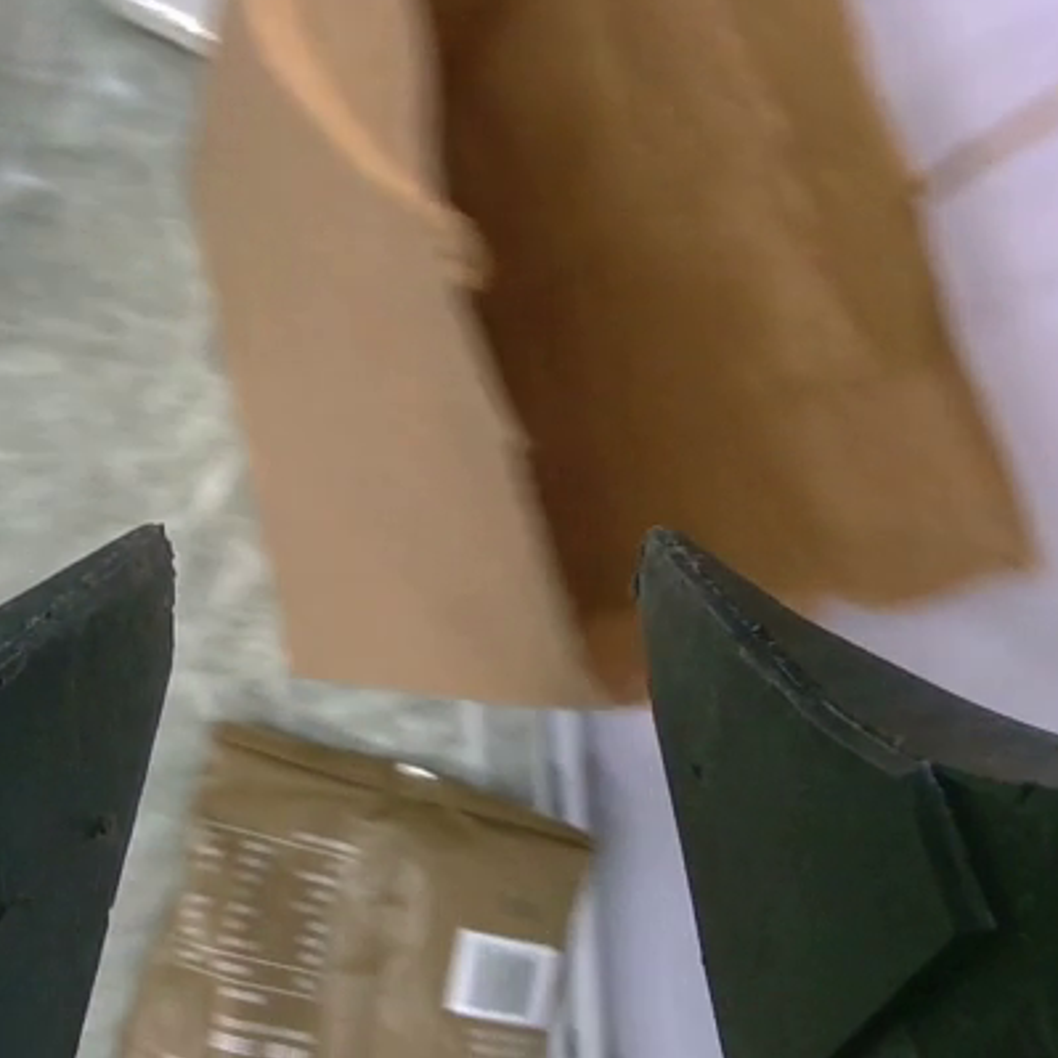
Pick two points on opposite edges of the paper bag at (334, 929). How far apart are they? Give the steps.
Physical span ~ 17.3 cm
Edges: (184, 892), (559, 986)
Apparent span = sqrt((559 - 184)**2 + (986 - 892)**2) = 387 px
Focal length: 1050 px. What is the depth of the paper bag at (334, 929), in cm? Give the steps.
Distance = focal length * physical span / apparent span = 1050 * 17.3 / 387 = 46.9 cm
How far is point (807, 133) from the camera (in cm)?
29.4
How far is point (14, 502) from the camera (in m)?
0.465
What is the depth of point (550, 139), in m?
0.419
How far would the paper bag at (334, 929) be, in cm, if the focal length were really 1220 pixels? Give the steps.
Distance = focal length * physical span / apparent span = 1220 * 17.3 / 387 = 54.5 cm
